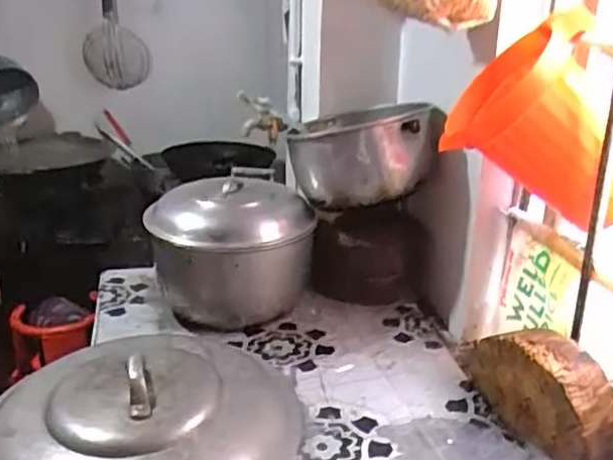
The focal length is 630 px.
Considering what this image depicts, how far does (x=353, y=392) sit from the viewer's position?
85.1cm

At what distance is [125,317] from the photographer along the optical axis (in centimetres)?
105.1

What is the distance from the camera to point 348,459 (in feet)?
2.423

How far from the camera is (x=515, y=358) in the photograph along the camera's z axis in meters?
0.760

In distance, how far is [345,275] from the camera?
1070 mm

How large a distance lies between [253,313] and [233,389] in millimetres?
180

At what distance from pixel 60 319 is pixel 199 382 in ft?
2.399

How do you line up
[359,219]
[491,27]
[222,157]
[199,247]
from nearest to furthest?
[491,27]
[199,247]
[359,219]
[222,157]

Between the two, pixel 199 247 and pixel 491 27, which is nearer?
pixel 491 27

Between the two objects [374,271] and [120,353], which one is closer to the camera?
[120,353]

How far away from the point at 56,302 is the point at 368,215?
2.741 ft

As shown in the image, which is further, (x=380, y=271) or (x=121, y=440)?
(x=380, y=271)

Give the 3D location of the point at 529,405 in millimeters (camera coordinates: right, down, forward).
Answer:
(262, 205, 728)

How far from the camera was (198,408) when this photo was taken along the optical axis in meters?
0.732

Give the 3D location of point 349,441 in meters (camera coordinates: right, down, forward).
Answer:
(0.052, 0.258, 0.768)

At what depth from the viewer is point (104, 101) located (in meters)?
2.470

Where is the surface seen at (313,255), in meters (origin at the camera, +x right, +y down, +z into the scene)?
(0.011, 0.044, 1.068)

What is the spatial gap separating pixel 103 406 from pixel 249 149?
1.472m

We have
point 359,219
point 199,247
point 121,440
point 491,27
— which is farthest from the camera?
point 359,219

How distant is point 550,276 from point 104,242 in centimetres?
145.0

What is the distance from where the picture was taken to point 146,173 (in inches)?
88.73

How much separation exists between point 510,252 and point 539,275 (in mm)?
61

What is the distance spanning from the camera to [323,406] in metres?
0.829
